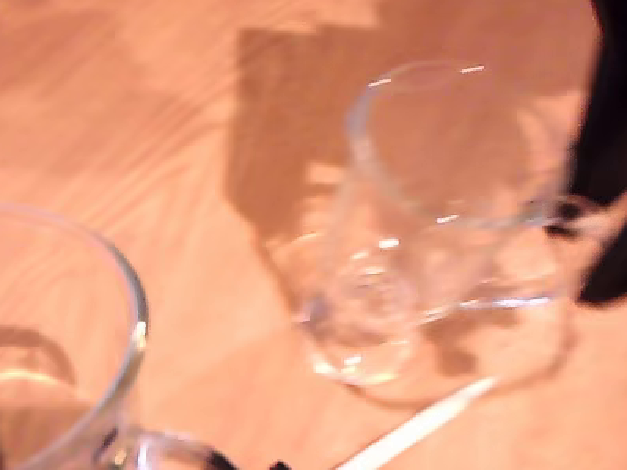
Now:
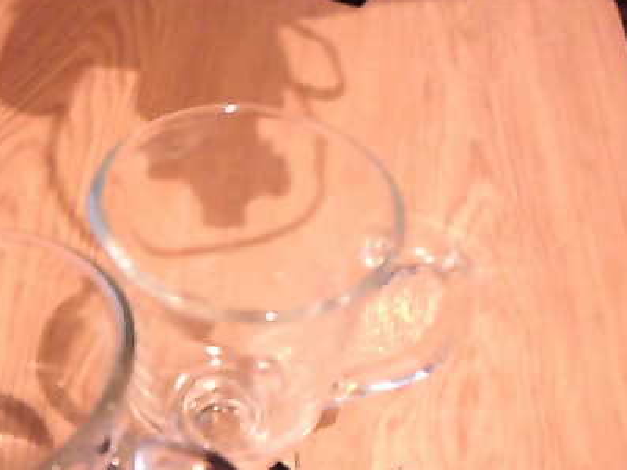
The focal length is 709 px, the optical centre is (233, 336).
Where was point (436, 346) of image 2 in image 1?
[559, 298]
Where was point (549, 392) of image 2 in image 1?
out of view
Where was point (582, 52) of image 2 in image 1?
out of view
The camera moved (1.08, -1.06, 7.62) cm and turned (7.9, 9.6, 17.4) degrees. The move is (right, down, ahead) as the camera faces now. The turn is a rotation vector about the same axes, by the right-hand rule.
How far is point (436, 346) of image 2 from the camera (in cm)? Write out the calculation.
Match in image 1: (559, 298)
Lens distortion: small
Corrected for the turn = (559, 298) rotated by (-7.9, -9.6, -17.4) degrees = (414, 321)
Disparity in y = 321 − 346 = -25 px
Pixels from centre = 321 − 336 = -15 px
Depth = (focal length × move down − pixels from centre × move ahead) / disparity = (709 × (-1.06) − (-15) × 7.62) / (-25) = (-751.54 − (-114.3)) / (-25) = -637.24 / (-25) = 25.5 cm
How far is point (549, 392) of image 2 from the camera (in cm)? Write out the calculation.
Match in image 1: out of view, so can't triangulate
Depth ≈ 25.6 cm
